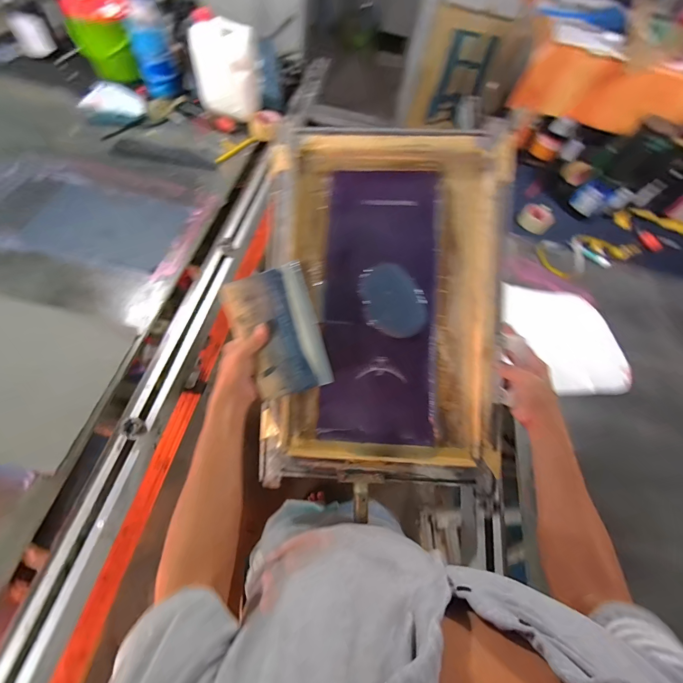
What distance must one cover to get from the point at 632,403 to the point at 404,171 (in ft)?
2.611

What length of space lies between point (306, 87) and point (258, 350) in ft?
4.220

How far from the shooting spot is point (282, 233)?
59.3 cm

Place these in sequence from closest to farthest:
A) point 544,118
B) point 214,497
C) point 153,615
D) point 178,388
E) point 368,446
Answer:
point 153,615 → point 214,497 → point 368,446 → point 178,388 → point 544,118

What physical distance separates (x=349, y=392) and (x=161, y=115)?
3.803ft

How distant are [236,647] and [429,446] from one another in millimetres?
426

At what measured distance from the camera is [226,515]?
408 millimetres

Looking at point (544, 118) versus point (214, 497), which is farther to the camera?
point (544, 118)

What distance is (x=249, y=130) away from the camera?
3.709ft

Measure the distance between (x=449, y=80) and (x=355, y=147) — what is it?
2112 mm

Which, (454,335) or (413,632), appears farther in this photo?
(454,335)

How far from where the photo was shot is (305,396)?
0.603 metres

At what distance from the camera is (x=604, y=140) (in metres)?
1.153

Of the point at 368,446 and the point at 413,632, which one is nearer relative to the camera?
the point at 413,632

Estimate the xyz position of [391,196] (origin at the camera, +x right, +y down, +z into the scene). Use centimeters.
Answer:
(9.7, -28.1, 62.3)

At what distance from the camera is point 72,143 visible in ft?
3.244

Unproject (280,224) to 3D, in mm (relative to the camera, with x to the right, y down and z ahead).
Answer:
(-111, -215, 589)

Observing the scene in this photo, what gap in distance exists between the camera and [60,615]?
1.582 feet

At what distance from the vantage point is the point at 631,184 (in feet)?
3.535

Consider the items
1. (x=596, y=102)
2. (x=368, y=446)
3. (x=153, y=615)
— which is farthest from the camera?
(x=596, y=102)

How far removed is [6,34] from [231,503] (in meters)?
1.662

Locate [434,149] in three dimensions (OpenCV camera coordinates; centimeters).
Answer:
(16.4, -34.1, 57.0)

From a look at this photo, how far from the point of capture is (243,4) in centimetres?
181.8
